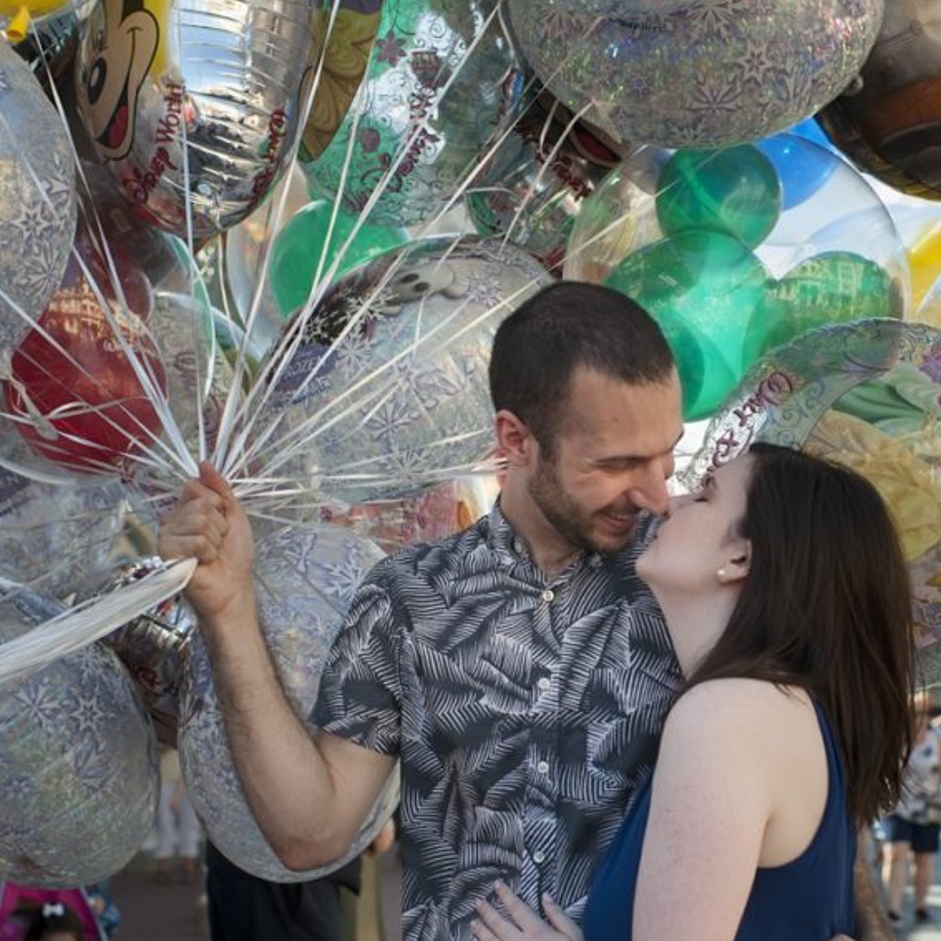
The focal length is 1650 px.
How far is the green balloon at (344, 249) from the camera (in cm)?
390.4
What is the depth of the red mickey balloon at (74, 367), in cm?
297.9
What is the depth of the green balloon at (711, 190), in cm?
368.6
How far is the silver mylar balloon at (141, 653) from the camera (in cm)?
322.9
